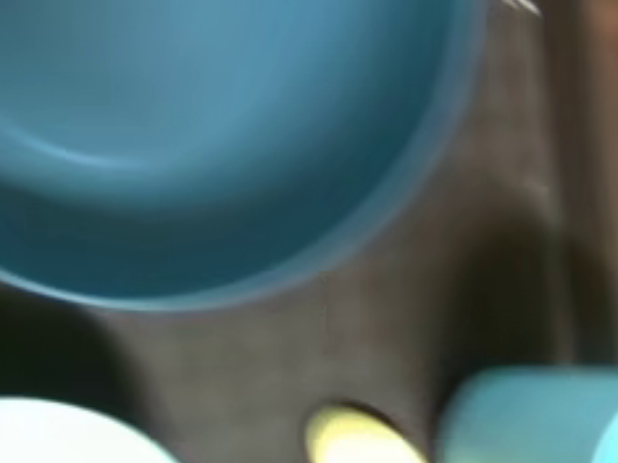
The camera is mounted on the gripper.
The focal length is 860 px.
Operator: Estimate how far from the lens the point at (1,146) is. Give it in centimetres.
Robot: 24.9
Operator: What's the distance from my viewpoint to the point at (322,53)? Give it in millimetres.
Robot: 291
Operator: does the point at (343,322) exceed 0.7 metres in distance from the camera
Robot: No.
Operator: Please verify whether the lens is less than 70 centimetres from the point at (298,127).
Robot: Yes.
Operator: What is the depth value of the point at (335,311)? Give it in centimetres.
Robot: 30.3
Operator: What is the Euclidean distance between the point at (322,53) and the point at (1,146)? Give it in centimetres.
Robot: 11.1
